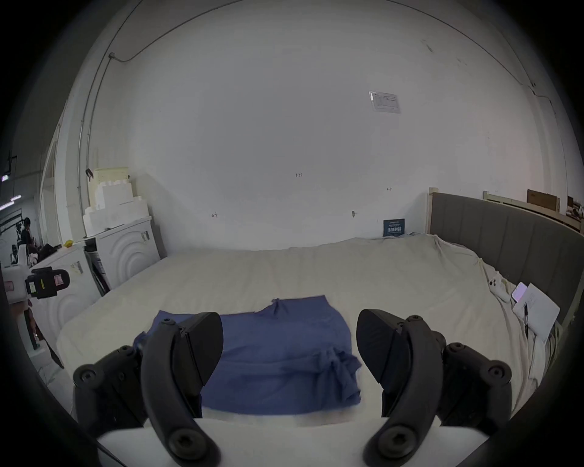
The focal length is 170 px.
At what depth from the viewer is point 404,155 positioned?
3.173ft

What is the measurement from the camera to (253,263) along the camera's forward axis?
3.069 feet

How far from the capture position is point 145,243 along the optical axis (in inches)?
41.51

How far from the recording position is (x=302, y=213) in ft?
3.734

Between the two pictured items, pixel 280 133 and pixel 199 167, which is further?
pixel 199 167

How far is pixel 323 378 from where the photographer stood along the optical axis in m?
0.278

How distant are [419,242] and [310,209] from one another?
2.415ft

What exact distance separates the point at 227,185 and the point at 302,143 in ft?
1.905

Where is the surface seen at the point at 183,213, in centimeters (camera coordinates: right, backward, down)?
(-87.1, -121.1, -16.6)

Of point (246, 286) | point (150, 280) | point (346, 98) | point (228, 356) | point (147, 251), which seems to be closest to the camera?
point (228, 356)

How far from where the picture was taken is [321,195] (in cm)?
109.9

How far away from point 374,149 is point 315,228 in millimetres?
678

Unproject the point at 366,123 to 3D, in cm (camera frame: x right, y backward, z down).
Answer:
(49.4, -94.1, -74.0)

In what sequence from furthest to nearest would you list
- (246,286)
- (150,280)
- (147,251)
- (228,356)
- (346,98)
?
(147,251) > (346,98) > (150,280) > (246,286) > (228,356)

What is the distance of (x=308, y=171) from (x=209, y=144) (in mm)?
745

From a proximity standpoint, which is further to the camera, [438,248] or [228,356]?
[438,248]

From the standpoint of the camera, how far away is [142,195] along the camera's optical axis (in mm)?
1191

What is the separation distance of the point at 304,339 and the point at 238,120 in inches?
50.28

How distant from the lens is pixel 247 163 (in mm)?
1075

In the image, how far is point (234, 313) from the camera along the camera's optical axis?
0.528m

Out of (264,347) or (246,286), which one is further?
(246,286)

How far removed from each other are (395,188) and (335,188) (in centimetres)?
43.8

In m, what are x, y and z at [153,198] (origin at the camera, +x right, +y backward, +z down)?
(-1.232, -1.193, -0.316)
